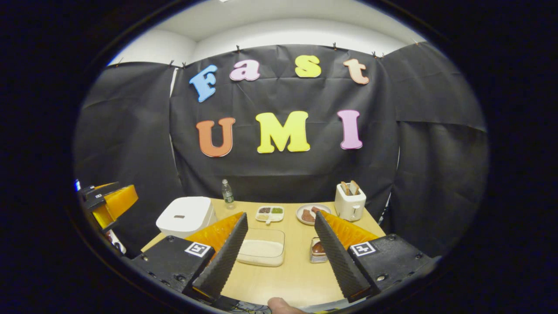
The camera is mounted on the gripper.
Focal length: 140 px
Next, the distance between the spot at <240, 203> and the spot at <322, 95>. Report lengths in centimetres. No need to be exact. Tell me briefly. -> Measured in 3D, the distance from the spot at <240, 203> to the spot at <322, 95> is 105 centimetres.
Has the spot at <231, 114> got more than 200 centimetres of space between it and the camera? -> no
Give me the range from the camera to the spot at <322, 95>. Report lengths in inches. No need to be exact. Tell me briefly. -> Relative to the camera, the spot at <322, 95> sits at a depth of 35 inches.
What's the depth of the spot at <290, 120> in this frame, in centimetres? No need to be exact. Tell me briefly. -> The distance between the lens and the spot at <290, 120> is 93 centimetres.
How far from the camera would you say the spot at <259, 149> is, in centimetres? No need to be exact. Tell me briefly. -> Along the camera's viewing axis, the spot at <259, 149> is 95 centimetres out.
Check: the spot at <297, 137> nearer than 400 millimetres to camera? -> no
